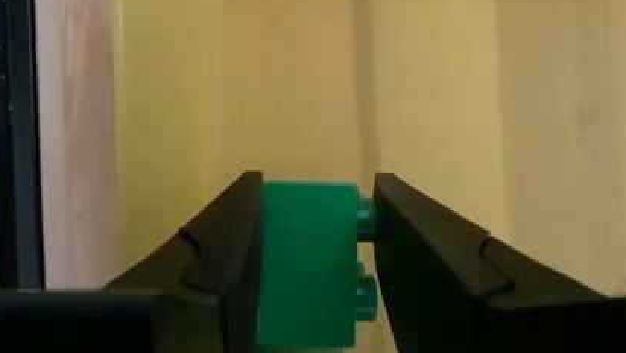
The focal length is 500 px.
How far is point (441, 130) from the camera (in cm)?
14.9
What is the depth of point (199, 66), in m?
0.151
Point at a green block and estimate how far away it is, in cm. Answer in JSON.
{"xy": [307, 302], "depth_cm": 9.5}
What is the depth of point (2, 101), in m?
0.152
